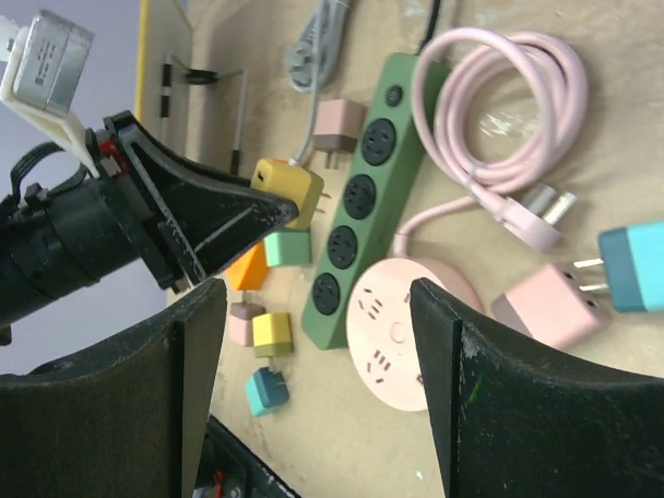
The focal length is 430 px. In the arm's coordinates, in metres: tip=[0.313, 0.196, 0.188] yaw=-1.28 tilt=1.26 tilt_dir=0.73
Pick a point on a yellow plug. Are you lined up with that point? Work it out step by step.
Yellow plug: at (279, 178)
Spot straight below the gripper: (530, 293)
Offset right in the picture ≈ -0.122 m
Offset up in the picture ≈ 0.079 m
Picture right, in the arm's axes = (cos(yaw), sin(yaw)) = (cos(-1.28), sin(-1.28)) = (0.287, -0.958)
Picture up, in the arm's axes = (-sin(yaw), cos(yaw)) = (0.958, 0.287)
Move = offset right × picture right + offset up × picture up = -0.122 × (0.287, -0.958) + 0.079 × (0.958, 0.287) = (0.041, 0.140) m
Target = tip + move = (0.313, 0.196) + (0.041, 0.140) = (0.354, 0.336) m
Distance to move = √(0.041² + 0.140²) = 0.146 m
Lined up (within 0.02 m)? 0.146 ≥ 0.02, so no
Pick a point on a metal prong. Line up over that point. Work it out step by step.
Metal prong: at (594, 262)
Spot straight below the gripper: (530, 293)
Offset right in the picture ≈ 0.026 m
Offset up in the picture ≈ 0.016 m
Picture right, in the arm's axes = (cos(yaw), sin(yaw)) = (cos(-1.28), sin(-1.28)) = (0.287, -0.958)
Picture up, in the arm's axes = (-sin(yaw), cos(yaw)) = (0.958, 0.287)
Move = offset right × picture right + offset up × picture up = 0.026 × (0.287, -0.958) + 0.016 × (0.958, 0.287) = (0.023, -0.020) m
Target = tip + move = (0.313, 0.196) + (0.023, -0.020) = (0.336, 0.176) m
Distance to move = √(0.023² + (-0.020)²) = 0.030 m
Lined up already (within 0.02 m)? 0.030 ≥ 0.02, so no
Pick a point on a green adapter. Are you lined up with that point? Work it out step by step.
Green adapter: at (388, 154)
Spot straight below the gripper: (530, 293)
Offset right in the picture ≈ -0.093 m
Offset up in the picture ≈ 0.104 m
Picture right, in the arm's axes = (cos(yaw), sin(yaw)) = (cos(-1.28), sin(-1.28)) = (0.287, -0.958)
Picture up, in the arm's axes = (-sin(yaw), cos(yaw)) = (0.958, 0.287)
Move = offset right × picture right + offset up × picture up = -0.093 × (0.287, -0.958) + 0.104 × (0.958, 0.287) = (0.073, 0.119) m
Target = tip + move = (0.313, 0.196) + (0.073, 0.119) = (0.386, 0.315) m
Distance to move = √(0.073² + 0.119²) = 0.140 m
Lined up (within 0.02 m)? 0.140 ≥ 0.02, so no
